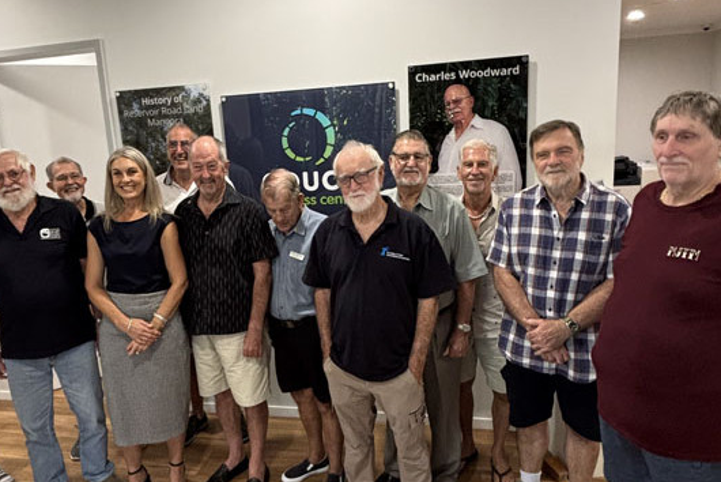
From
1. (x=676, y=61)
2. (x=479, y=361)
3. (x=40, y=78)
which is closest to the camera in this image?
(x=479, y=361)

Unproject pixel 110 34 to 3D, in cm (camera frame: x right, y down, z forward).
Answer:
(-154, -127, 314)

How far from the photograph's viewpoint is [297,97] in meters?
3.05

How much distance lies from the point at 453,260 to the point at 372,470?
963mm

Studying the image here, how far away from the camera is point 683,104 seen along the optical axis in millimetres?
1541

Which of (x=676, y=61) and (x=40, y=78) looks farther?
(x=676, y=61)

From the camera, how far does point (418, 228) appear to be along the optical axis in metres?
2.01

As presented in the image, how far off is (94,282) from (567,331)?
2.00m

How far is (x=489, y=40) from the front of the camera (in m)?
2.86

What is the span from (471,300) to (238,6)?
2.12 meters

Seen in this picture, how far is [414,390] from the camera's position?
2.07 m

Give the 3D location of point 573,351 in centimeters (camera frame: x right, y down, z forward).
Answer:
(80, 42, 208)

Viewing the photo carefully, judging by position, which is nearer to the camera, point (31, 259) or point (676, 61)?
point (31, 259)

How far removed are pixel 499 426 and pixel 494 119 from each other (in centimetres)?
160

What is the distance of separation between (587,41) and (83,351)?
9.60ft

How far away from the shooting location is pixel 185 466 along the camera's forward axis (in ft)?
9.29

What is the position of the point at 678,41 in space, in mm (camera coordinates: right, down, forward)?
(4450, -2809, 7864)

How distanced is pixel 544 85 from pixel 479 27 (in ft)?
1.50

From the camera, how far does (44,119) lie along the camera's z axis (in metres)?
3.71

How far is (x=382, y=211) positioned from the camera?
2.03m

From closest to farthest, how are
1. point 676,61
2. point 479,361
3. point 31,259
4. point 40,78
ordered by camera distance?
point 31,259, point 479,361, point 40,78, point 676,61

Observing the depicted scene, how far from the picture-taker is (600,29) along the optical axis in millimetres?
2768

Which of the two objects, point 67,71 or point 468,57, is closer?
point 468,57
